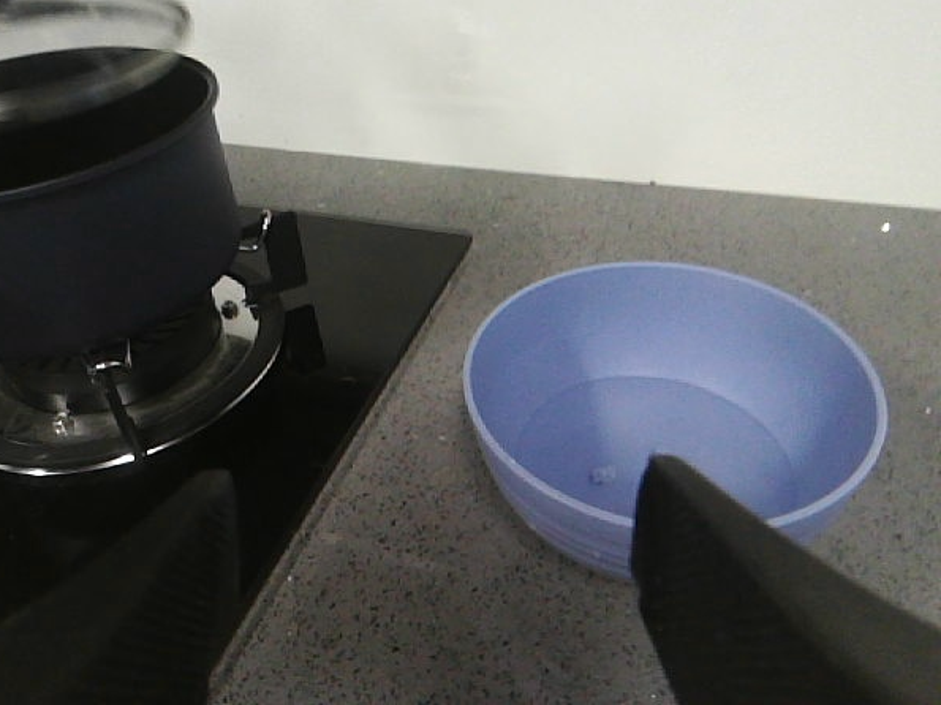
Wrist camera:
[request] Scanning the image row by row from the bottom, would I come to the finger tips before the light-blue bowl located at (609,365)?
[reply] yes
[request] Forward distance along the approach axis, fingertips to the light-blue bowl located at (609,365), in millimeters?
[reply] 238mm
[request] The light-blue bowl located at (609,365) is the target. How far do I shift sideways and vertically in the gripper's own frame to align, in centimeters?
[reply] 8cm to the right / 9cm down
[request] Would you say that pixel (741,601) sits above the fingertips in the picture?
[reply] no
